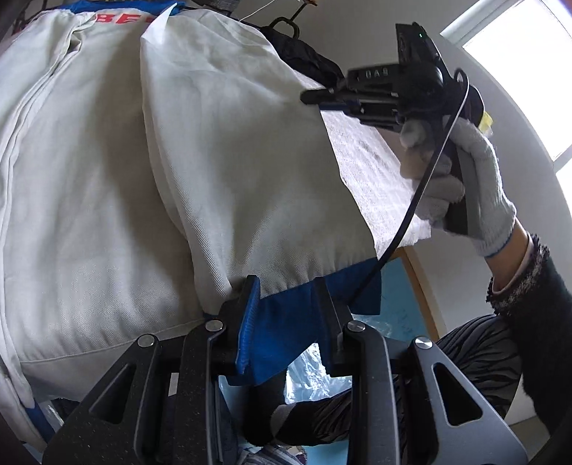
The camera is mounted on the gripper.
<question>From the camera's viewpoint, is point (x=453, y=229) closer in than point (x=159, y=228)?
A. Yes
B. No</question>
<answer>B</answer>
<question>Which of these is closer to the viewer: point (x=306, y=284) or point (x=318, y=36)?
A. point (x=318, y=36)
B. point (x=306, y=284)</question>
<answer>B</answer>
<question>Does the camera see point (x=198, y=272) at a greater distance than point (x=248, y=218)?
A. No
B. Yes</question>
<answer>A</answer>
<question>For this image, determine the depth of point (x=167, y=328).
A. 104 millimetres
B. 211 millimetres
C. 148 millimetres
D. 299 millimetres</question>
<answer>A</answer>
